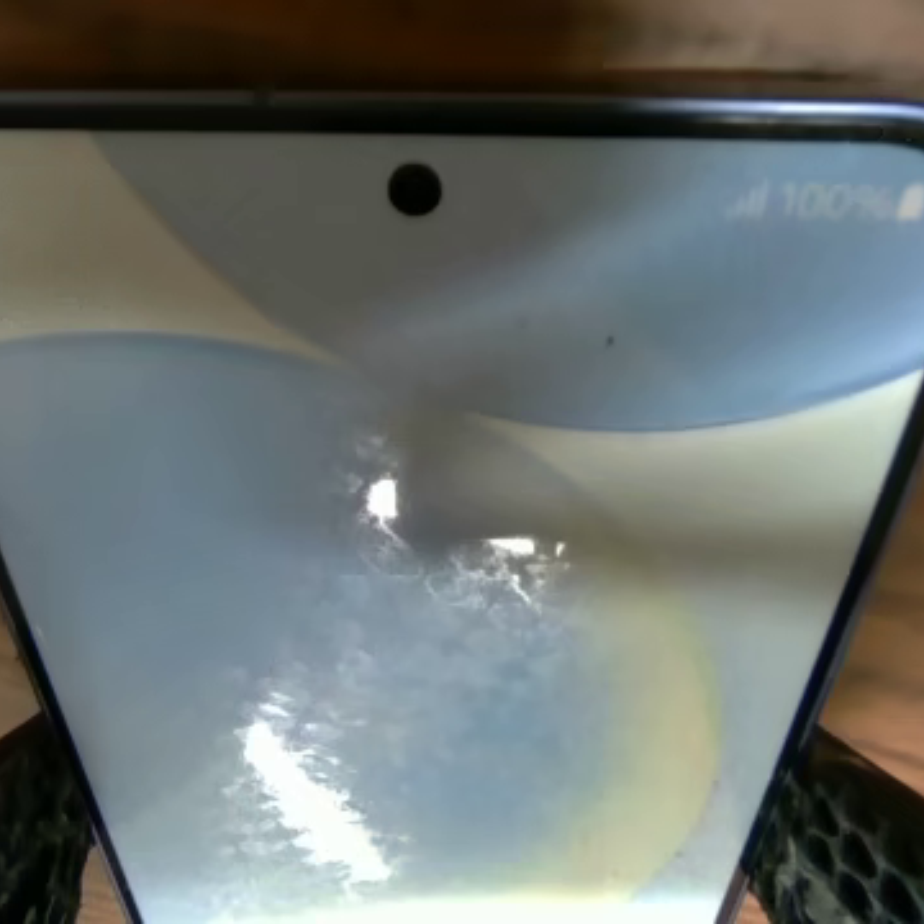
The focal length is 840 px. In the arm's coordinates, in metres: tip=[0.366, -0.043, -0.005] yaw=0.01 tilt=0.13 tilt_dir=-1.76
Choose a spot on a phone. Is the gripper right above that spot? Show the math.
Phone: at (435, 386)
Going straight down, the gripper lands at: (431, 758)
Error right in the image ≈ 0.001 m
Error up in the image ≈ 0.051 m
Image right, in the arm's axes = (cos(yaw), sin(yaw)) = (cos(0.01), sin(0.01)) = (1.000, 0.010)
Image up, in the arm's axes = (-sin(yaw), cos(yaw)) = (-0.010, 1.000)
Move = error right · image right + error up · image up = 0.001 · (1.000, 0.010) + 0.051 · (-0.010, 1.000) = (0.000, 0.051) m
Target = tip + move = (0.366, -0.043) + (0.000, 0.051) = (0.366, 0.008) m
Distance to move = √(0.000² + 0.051²) = 0.051 m
Lined up (within 0.02 m)? 0.051 ≥ 0.02, so no
